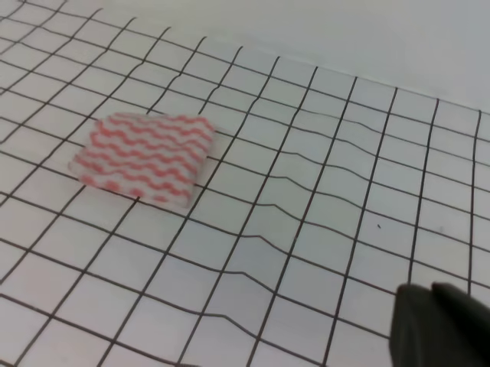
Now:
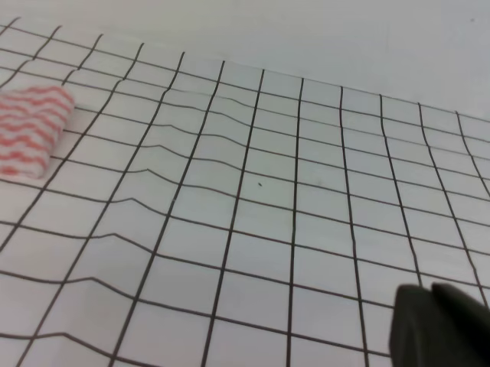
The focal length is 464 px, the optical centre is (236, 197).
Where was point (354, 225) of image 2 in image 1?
[472, 283]
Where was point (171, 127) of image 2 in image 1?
[298, 155]
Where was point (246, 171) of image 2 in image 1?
[366, 210]
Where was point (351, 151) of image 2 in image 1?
[480, 192]
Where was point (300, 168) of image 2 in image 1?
[423, 210]
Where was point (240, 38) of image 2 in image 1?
[375, 55]
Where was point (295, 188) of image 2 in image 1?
[414, 233]
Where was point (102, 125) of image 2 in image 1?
[236, 151]
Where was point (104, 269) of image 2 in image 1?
[233, 304]
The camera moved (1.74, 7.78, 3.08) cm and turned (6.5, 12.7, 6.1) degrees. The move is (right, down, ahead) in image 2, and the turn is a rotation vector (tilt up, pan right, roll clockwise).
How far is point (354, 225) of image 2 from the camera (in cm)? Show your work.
Match in image 1: (472, 283)
Lens distortion: small
Corrected for the turn = (472, 283) rotated by (-6.5, -12.7, -6.1) degrees = (368, 310)
Parallax in y = 310 − 225 = 85 px
Pixels from centre = 310 − 197 = 113 px
Depth = (focal length × move down − pixels from centre × move ahead) ÷ parallax = (464 × 7.78 − 113 × 3.08) ÷ 85 = (3609.92 − 348.04) ÷ 85 = 3261.88 ÷ 85 = 38.4 cm
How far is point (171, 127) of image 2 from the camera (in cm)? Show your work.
Match in image 1: (298, 155)
Lens distortion: small
Corrected for the turn = (298, 155) rotated by (-6.5, -12.7, -6.1) degrees = (193, 207)
Parallax in y = 207 − 127 = 80 px
Pixels from centre = 207 − 197 = 10 px
Depth = (focal length × move down − pixels from centre × move ahead) ÷ parallax = (464 × 7.78 − 10 × 3.08) ÷ 80 = (3609.92 − 30.8) ÷ 80 = 3579.12 ÷ 80 = 44.7 cm
